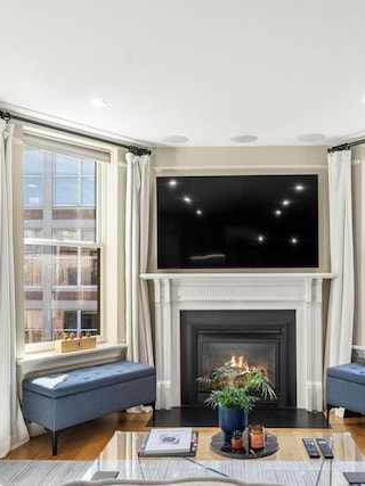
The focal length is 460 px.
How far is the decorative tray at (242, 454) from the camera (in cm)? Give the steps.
Opposite edges: (209, 445), (279, 446)
True size ~ 37.9 cm
Size in pixels = sqrt((279 - 209)**2 + (446 - 445)**2) = 70 px
Depth = focal length * true size / size in pixels = 460 * 37.9 / 70 = 249.1 cm
